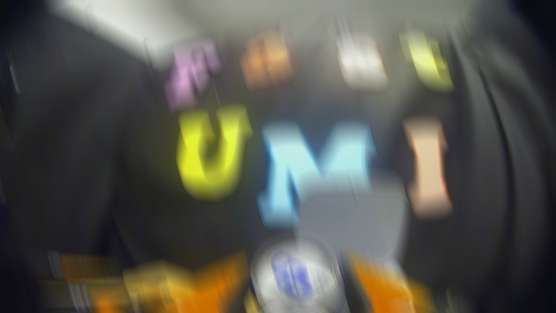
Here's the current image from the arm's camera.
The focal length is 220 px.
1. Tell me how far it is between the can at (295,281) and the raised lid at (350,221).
226 mm.
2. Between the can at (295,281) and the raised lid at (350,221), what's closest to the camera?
The can.
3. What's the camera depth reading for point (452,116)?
577 mm.
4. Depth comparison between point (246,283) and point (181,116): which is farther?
Point (181,116).
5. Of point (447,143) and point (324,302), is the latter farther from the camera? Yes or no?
No.
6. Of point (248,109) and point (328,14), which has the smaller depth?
Point (248,109).
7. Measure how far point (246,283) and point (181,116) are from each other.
861 mm.
